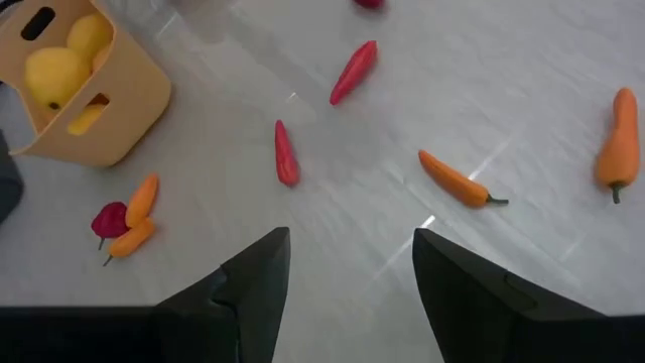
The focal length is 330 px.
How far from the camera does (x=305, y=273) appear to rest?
0.742 feet

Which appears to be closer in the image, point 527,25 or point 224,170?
point 527,25

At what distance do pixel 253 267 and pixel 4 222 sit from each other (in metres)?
0.485

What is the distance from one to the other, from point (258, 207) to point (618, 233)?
0.732 ft

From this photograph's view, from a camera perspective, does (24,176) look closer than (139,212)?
No

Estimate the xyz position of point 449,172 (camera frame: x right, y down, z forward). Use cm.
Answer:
(7.9, -0.6, 20.2)

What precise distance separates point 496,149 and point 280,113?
16.7 centimetres

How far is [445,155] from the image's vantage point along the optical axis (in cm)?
21.4

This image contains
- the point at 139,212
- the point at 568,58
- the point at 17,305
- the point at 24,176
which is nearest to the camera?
the point at 568,58

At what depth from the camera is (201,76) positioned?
0.334 metres

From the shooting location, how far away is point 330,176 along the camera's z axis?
0.241 m

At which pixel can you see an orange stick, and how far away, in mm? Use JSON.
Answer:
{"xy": [459, 182], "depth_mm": 197}

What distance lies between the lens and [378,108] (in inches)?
9.57

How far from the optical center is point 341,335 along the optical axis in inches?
8.06

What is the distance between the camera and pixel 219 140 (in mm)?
296

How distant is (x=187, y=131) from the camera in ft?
1.035

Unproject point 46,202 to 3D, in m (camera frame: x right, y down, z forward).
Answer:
(-0.317, 0.022, 0.371)

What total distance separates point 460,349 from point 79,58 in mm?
375
